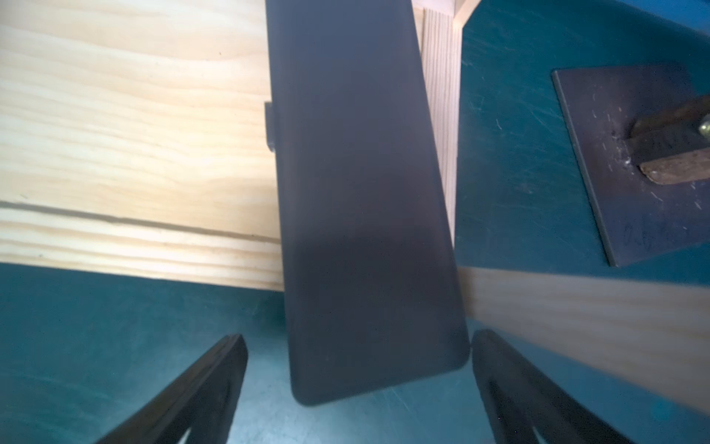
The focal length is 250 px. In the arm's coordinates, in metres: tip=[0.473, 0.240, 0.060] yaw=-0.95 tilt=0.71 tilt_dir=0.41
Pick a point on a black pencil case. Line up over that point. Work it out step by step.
Black pencil case: at (360, 231)
Where the gripper would land: (356, 352)
Offset right in the image ≈ 0.002 m
Offset up in the image ≈ 0.044 m
Image right, in the arm's axes = (cos(yaw), sin(yaw)) = (cos(-0.95), sin(-0.95)) = (0.582, -0.813)
Image up, in the arm's axes = (-sin(yaw), cos(yaw)) = (0.813, 0.582)
Move = offset right × image right + offset up × image up = 0.002 × (0.582, -0.813) + 0.044 × (0.813, 0.582) = (0.037, 0.024) m
Target = tip + move = (0.473, 0.240) + (0.037, 0.024) = (0.510, 0.264) m
Distance to move = √(0.037² + 0.024²) = 0.044 m
Already lined up (within 0.02 m)? 0.044 ≥ 0.02, so no
